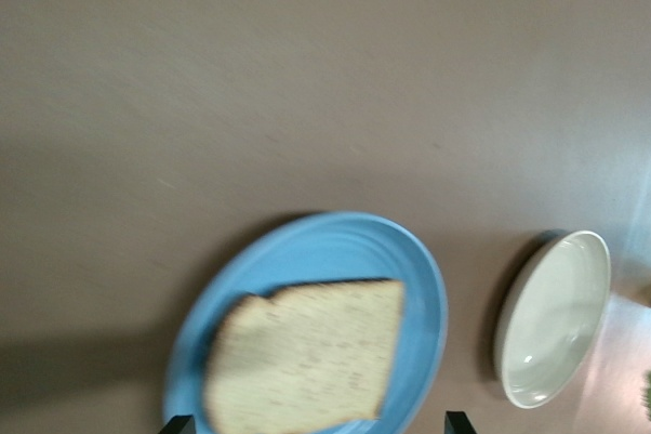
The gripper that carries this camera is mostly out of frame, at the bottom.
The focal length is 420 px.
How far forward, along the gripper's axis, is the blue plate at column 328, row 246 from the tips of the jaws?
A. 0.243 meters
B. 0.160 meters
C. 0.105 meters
C
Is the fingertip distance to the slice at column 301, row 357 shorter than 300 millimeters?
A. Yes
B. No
A
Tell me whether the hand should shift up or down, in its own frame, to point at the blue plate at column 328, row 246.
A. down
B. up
B
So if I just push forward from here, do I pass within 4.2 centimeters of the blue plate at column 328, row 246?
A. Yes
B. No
B
